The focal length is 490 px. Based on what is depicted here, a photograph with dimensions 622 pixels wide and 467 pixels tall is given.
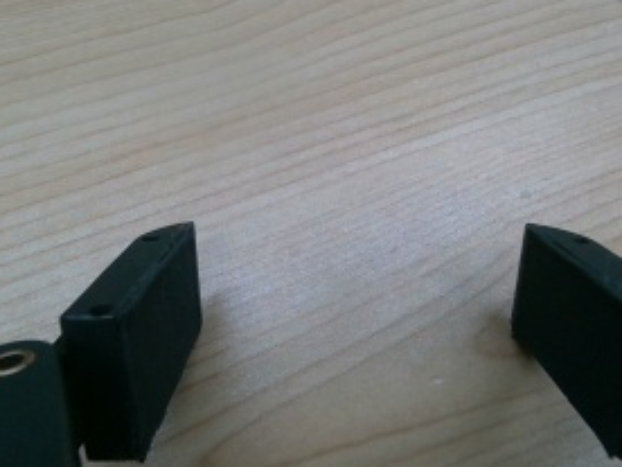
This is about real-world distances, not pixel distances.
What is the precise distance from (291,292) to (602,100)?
0.10 m

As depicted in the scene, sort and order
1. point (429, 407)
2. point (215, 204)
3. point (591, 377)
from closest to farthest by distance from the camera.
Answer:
point (591, 377)
point (429, 407)
point (215, 204)

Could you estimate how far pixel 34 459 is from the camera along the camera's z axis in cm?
4.7

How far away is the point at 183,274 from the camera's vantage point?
0.271ft

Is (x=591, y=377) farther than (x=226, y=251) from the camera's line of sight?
No

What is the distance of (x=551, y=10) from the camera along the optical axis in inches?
6.18

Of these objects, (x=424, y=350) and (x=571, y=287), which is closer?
(x=571, y=287)

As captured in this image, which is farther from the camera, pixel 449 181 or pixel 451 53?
pixel 451 53

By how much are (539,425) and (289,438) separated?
49 millimetres

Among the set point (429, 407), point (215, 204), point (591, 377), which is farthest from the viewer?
point (215, 204)

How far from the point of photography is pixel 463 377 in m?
0.10

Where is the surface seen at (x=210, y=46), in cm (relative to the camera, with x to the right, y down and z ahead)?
(-3.1, -5.7, 14.8)

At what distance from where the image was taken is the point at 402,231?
117 millimetres

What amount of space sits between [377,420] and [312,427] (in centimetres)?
1.3

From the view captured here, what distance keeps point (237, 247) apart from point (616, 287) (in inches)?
3.01

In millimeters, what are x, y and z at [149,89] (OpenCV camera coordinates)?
(-46, -41, 140)

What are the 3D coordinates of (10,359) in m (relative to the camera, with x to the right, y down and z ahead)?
(-0.038, 0.016, 0.061)

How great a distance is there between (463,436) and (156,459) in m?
0.06

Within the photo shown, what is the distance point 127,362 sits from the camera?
0.06 metres

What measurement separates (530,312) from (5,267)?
113 mm

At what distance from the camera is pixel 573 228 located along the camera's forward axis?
0.387 feet

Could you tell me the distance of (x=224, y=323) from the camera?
106 millimetres

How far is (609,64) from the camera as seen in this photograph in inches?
5.70
